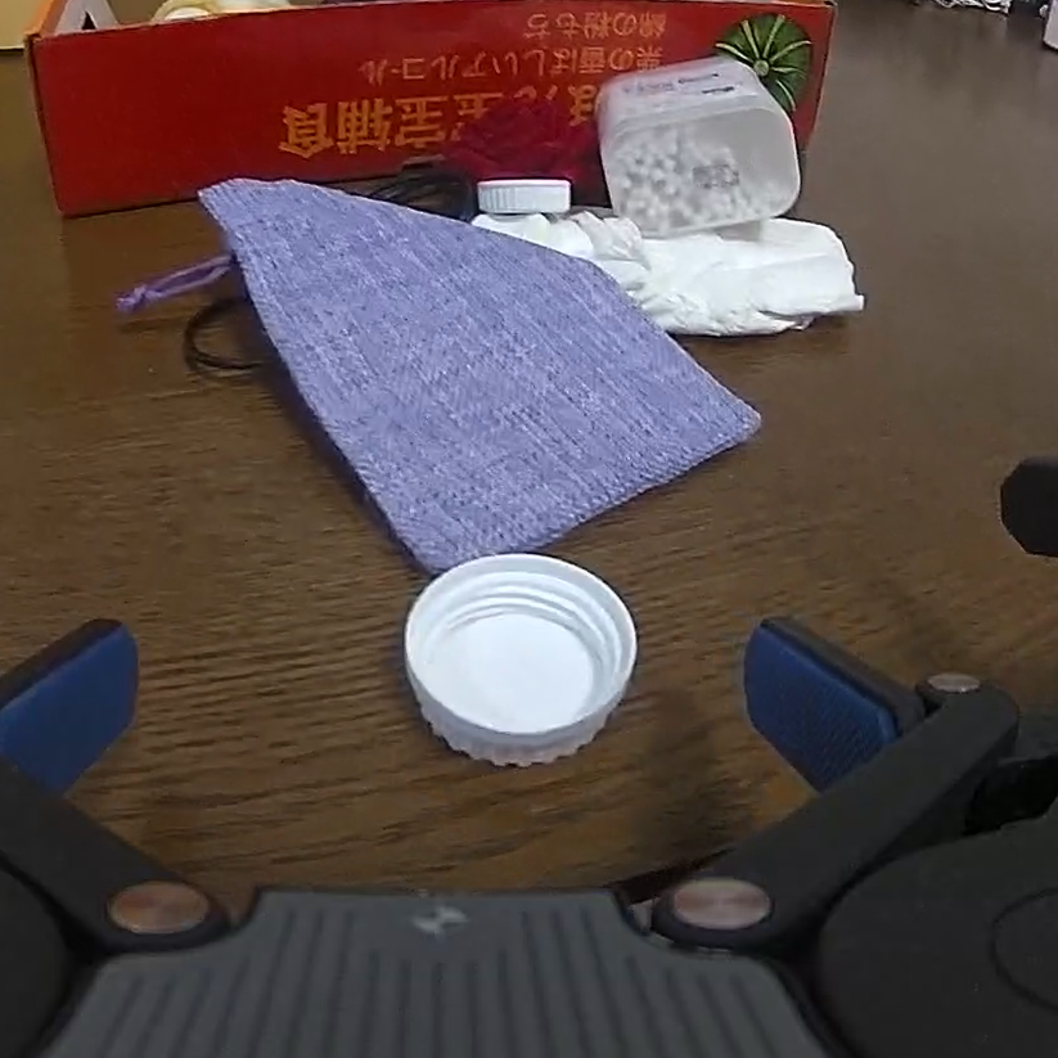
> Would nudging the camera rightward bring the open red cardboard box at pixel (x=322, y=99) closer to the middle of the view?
no
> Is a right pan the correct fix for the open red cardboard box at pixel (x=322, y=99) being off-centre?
no
